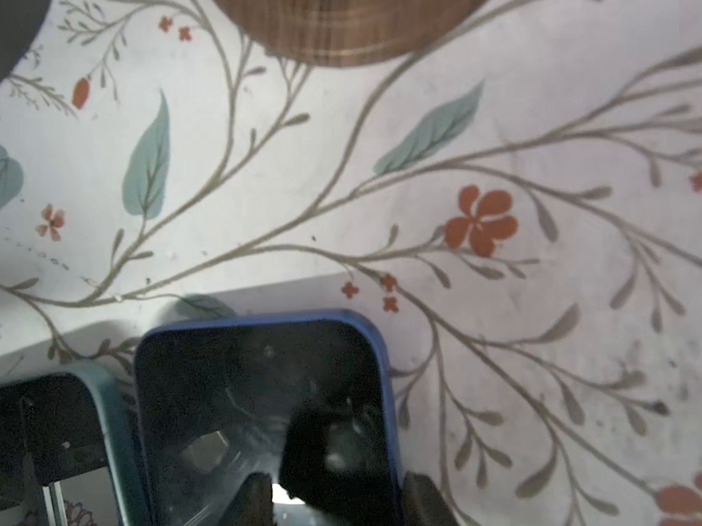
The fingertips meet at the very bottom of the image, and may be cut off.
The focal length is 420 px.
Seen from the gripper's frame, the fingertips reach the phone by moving 2.0 centimetres to the left, 1.3 centimetres up and 1.8 centimetres forward.
